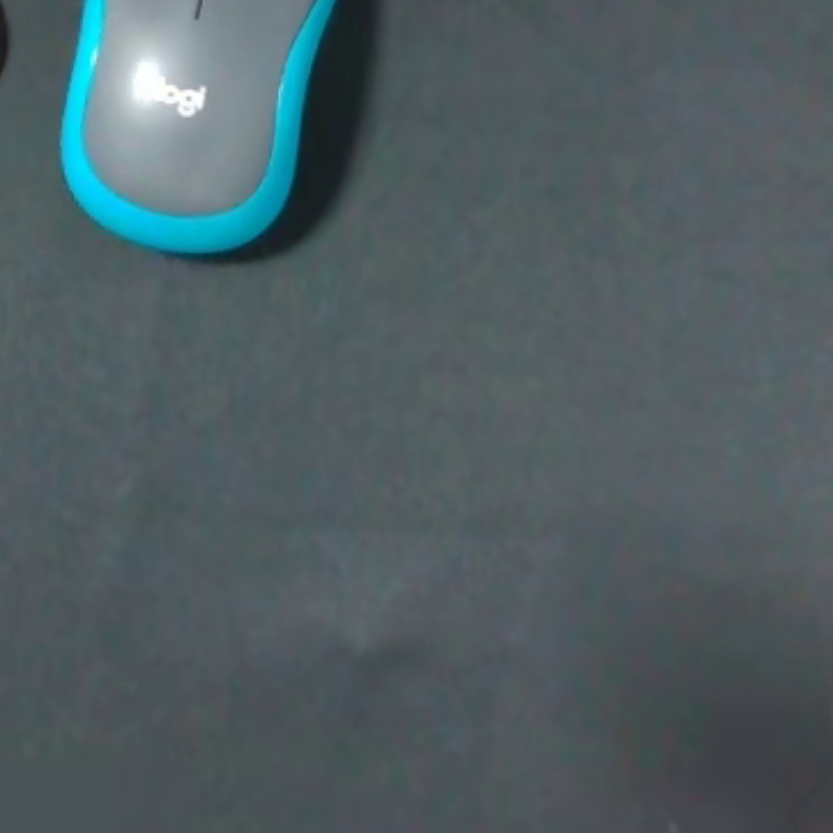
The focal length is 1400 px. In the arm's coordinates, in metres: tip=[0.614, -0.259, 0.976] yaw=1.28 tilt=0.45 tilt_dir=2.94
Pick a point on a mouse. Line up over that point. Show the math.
Mouse: pixel (203, 47)
Going straight down, the gripper lands at: (287, 453)
Error right in the picture ~ -0.019 m
Error up in the picture ~ 0.091 m
Picture right, in the arm's axes = (cos(yaw), sin(yaw)) = (cos(1.28), sin(1.28)) = (0.287, 0.958)
Picture up, in the arm's axes = (-sin(yaw), cos(yaw)) = (-0.958, 0.287)
Move = error right * picture right + error up * picture up = -0.019 * (0.287, 0.958) + 0.091 * (-0.958, 0.287) = (-0.093, 0.008) m
Target = tip + move = (0.614, -0.259) + (-0.093, 0.008) = (0.521, -0.251) m
Distance to move = sqrt((-0.093)**2 + 0.008**2) = 0.093 m
Already lined up (within 0.02 m)? 0.093 >= 0.02, so no
